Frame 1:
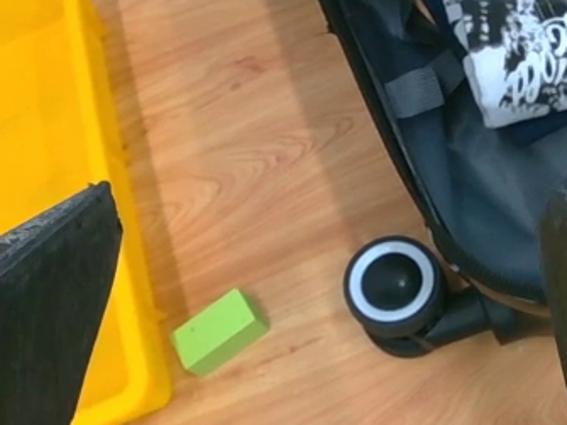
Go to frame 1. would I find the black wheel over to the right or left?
right

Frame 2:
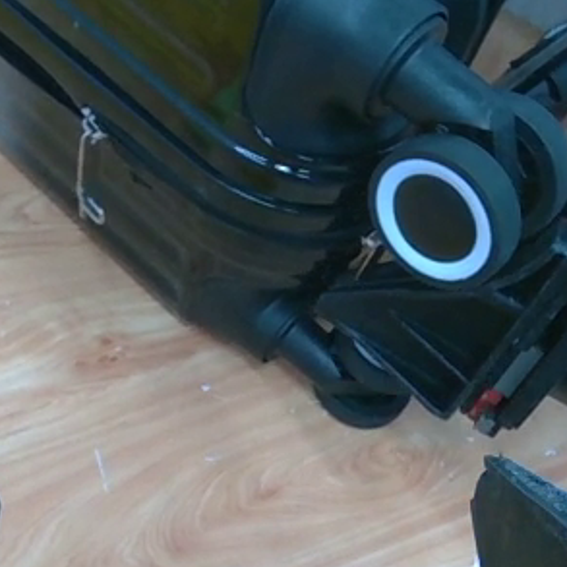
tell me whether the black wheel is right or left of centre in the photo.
right

